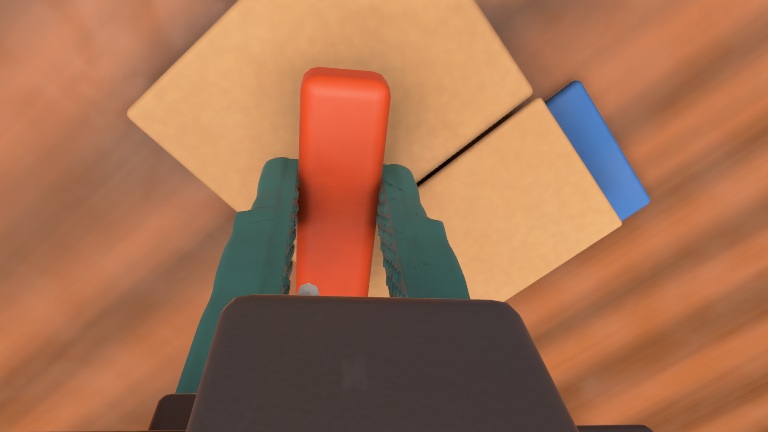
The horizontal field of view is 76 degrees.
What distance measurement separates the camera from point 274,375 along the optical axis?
4.0cm

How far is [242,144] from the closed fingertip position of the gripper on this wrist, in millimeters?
55

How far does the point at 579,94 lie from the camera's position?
22.5 centimetres

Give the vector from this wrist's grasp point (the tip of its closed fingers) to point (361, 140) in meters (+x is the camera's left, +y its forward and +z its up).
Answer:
(-0.009, -0.024, 0.011)

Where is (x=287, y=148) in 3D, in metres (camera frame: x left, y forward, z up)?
(0.039, 0.201, 0.028)

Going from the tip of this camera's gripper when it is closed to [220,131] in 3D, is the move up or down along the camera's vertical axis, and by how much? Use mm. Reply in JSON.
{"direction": "up", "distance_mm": 22}

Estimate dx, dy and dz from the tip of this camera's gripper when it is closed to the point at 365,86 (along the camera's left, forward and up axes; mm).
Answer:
(-10, -30, 25)

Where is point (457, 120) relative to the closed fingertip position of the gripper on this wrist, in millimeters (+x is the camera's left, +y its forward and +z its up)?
(-46, 34, 28)

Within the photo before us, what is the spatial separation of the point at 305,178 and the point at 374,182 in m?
0.021

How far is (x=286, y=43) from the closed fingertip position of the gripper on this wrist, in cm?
5.8

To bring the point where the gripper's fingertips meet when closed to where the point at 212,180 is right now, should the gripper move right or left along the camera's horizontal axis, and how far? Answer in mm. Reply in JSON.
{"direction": "left", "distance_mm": 56}

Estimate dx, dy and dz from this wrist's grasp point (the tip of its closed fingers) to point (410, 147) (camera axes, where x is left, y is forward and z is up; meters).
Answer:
(-0.027, 0.038, 0.018)

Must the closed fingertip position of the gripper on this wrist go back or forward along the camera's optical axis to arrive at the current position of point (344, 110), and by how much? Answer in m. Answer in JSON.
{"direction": "back", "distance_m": 0.029}

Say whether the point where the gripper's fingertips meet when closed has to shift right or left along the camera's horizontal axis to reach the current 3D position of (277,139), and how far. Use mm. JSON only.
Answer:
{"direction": "left", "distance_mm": 27}

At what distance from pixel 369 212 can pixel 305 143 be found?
0.099 ft

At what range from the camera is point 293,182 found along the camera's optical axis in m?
0.145

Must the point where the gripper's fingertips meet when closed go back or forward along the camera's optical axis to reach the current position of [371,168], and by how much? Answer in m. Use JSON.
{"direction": "back", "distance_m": 0.019}

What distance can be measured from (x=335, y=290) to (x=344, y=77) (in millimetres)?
72

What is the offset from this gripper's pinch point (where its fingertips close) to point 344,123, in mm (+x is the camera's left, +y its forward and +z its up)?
(-4, -27, 15)

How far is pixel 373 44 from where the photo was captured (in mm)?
184
